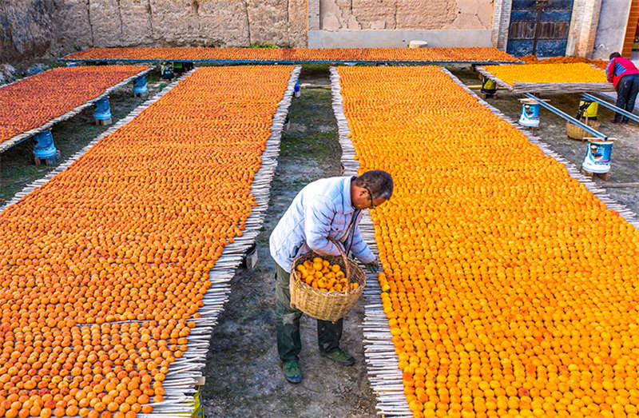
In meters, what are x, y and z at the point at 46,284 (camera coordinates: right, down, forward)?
(-2.17, 0.60, 3.87)

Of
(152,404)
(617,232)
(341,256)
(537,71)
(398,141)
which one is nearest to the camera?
(152,404)

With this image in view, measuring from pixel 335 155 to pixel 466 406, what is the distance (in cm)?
585

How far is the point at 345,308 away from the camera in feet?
10.5

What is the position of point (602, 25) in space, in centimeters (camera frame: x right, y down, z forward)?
(858, -554, 1471)

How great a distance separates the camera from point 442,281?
3918mm

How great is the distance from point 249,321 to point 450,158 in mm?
3569

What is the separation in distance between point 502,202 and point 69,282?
13.9 ft

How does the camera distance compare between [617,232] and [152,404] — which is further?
[617,232]

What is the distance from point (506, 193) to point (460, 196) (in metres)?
0.52

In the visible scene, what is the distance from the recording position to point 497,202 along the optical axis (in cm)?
521

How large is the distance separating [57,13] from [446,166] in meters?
14.4

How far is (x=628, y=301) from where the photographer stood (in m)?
3.62

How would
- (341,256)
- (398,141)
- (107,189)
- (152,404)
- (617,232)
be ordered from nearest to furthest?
(152,404)
(341,256)
(617,232)
(107,189)
(398,141)

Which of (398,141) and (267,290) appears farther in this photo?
(398,141)

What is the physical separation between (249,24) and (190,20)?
1870mm

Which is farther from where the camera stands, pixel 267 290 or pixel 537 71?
pixel 537 71

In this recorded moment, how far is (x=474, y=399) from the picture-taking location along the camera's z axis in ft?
9.11

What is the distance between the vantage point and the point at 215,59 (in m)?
13.2

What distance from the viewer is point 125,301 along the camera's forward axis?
12.0ft

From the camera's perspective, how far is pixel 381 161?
6.25 m

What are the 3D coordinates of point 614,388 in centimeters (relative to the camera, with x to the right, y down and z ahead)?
(174, 106, 287)

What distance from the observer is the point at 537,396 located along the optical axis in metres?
2.80
